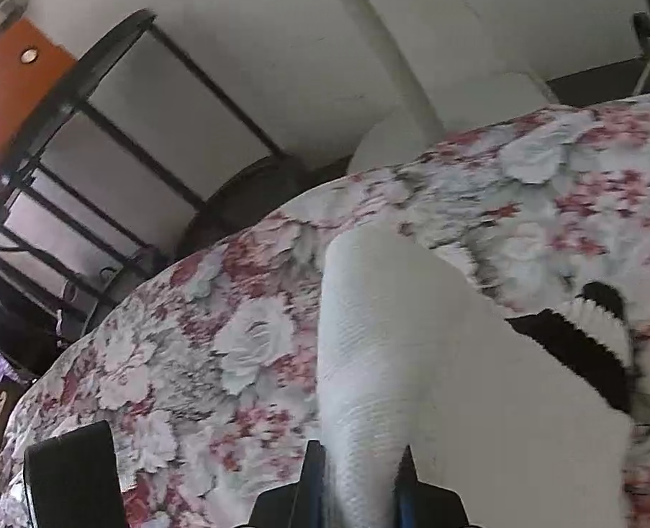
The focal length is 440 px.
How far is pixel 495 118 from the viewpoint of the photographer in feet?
1.943

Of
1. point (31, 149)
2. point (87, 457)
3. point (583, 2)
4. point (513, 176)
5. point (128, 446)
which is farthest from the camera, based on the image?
point (31, 149)

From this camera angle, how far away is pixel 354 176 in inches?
18.02

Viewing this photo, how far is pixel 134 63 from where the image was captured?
74.9cm

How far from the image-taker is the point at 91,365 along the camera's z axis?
578 mm

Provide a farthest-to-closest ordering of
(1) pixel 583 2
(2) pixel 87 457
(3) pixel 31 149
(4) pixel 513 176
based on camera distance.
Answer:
(3) pixel 31 149
(1) pixel 583 2
(4) pixel 513 176
(2) pixel 87 457

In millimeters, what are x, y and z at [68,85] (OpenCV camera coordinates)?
(-343, -253, 487)

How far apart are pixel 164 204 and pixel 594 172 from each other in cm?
96.3

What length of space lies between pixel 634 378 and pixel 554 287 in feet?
0.263

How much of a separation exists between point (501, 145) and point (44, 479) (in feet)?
1.239

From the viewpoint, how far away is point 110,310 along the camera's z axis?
41.11 inches

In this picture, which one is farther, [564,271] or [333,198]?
[333,198]

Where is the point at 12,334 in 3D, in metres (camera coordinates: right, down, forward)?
(-1.050, 0.181, 1.197)

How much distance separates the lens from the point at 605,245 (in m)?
0.243

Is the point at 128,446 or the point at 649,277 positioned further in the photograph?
the point at 128,446

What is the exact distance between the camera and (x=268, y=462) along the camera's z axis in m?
0.325

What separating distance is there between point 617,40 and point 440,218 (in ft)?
1.777

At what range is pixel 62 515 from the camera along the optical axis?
9.3cm

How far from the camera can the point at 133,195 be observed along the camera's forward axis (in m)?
1.016

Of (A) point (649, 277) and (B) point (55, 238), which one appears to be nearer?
(A) point (649, 277)

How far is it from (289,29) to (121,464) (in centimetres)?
71.3

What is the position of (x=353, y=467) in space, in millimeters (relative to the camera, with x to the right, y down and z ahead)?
(6, 48, 96)

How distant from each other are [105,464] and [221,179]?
0.909 metres
